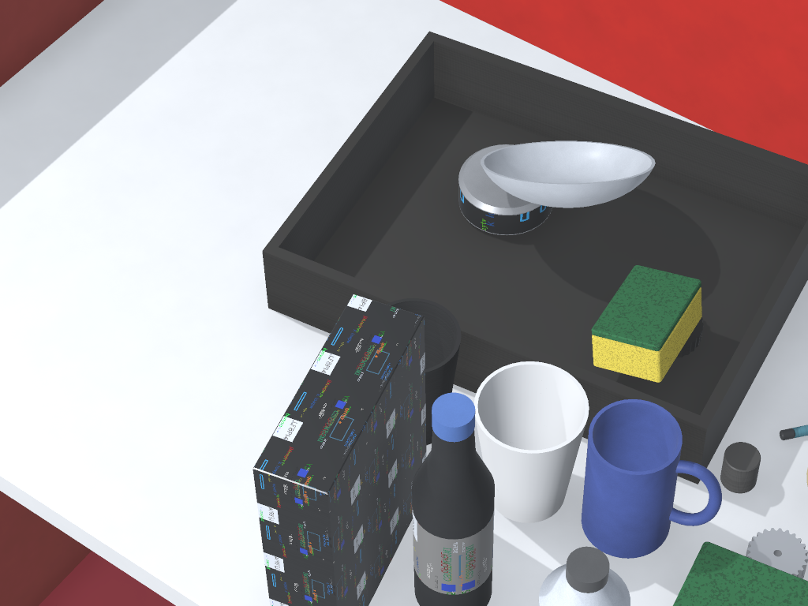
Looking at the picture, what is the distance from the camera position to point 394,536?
1.618 m

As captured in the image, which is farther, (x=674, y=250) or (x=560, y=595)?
(x=674, y=250)

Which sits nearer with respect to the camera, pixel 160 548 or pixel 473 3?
pixel 160 548

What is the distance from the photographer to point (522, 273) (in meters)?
1.816

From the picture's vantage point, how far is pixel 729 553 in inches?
62.62

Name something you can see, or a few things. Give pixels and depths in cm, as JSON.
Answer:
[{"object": "box", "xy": [345, 461], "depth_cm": 142.5}, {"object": "sponge", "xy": [647, 323], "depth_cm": 169.2}]

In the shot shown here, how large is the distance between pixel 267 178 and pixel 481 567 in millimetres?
498

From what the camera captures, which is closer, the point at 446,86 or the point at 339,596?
the point at 339,596

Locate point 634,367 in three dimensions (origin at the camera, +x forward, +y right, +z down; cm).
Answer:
(169.4, 18.7, 5.2)

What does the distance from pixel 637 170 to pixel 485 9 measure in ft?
1.586

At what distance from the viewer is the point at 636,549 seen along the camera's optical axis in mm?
1622

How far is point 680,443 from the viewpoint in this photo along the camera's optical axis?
5.125 feet

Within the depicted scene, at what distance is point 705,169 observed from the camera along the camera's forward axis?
6.056 ft

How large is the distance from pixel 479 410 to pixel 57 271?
0.444m

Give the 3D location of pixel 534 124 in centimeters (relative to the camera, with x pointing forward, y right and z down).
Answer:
(191.4, 12.0, -16.4)

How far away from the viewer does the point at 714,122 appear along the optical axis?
2.126 meters

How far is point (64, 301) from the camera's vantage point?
1.809 m

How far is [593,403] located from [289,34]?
0.556m
